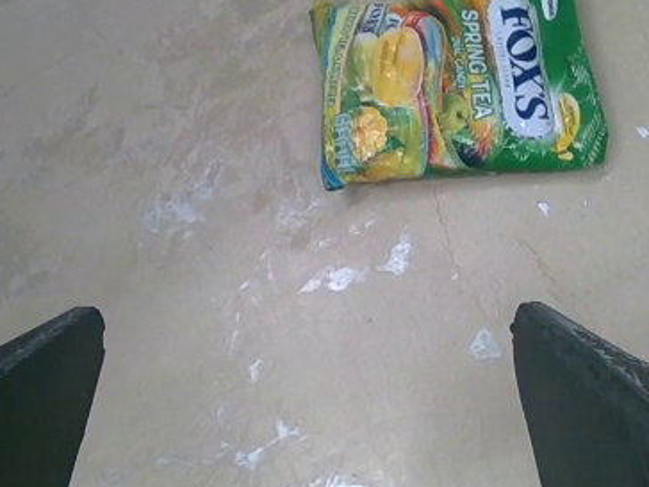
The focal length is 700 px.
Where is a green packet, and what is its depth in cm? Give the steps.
Location: (468, 79)
Edge pixels: (323, 112), (584, 56)
Apparent size = √((584 - 323)² + (112 - 56)²) = 267 px
Physical size ≈ 15.4 cm
Depth = focal length × physical size / apparent size = 700 × 15.4 / 267 = 40.4 cm
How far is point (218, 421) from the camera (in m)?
0.404
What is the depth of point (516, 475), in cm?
35.8
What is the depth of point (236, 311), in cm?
42.2
